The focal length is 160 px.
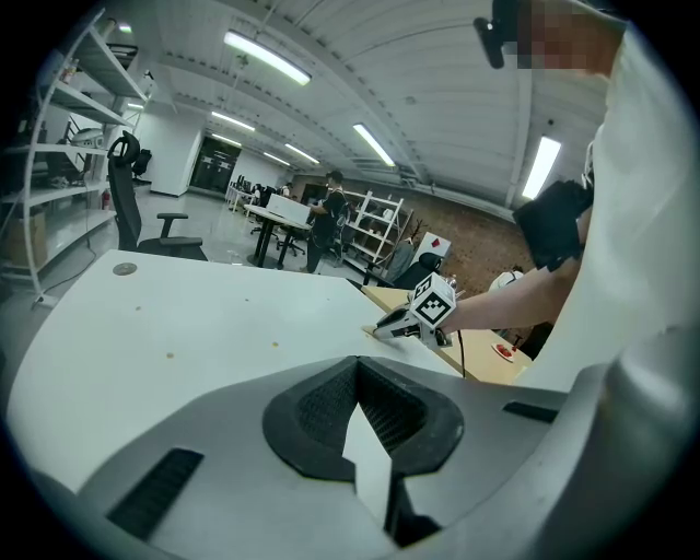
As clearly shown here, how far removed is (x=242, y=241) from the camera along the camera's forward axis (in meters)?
2.716

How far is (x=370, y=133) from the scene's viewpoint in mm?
2191

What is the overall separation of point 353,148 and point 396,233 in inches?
98.13

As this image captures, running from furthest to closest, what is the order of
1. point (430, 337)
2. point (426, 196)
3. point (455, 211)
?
point (426, 196)
point (455, 211)
point (430, 337)

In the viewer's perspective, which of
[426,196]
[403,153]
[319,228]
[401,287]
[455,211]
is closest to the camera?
[401,287]

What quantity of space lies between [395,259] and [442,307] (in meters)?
3.250

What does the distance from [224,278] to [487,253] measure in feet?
12.973

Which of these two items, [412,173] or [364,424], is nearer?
[364,424]

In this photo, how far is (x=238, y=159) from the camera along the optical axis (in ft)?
14.235

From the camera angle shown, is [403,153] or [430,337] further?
[403,153]

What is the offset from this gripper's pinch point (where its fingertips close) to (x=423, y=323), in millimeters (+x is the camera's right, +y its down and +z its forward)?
(133, 39, 203)

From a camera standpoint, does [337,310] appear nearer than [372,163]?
Yes

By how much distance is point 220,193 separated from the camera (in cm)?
464.1

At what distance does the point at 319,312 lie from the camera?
0.409m

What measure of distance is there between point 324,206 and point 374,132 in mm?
2112

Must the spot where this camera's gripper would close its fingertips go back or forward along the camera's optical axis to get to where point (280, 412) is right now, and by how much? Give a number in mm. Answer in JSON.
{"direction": "back", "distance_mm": 49}

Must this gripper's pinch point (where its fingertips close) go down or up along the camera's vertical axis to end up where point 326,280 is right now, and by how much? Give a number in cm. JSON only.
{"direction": "up", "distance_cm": 4.1}

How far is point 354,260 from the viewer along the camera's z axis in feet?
14.033

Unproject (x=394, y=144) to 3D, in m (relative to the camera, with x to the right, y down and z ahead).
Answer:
(0.817, -2.683, 2.769)

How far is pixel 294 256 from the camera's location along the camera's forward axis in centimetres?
313.1

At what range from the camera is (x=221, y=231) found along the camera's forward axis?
2.716 m

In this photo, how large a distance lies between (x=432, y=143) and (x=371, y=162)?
1.892 m

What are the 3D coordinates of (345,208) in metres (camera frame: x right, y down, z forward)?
(-0.121, -0.954, 2.179)

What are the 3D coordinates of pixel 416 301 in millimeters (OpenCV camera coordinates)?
(122, 47, 312)

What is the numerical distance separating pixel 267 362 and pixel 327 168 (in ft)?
19.554

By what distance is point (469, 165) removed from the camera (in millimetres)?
2222

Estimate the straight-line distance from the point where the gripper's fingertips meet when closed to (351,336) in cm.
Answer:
27.6
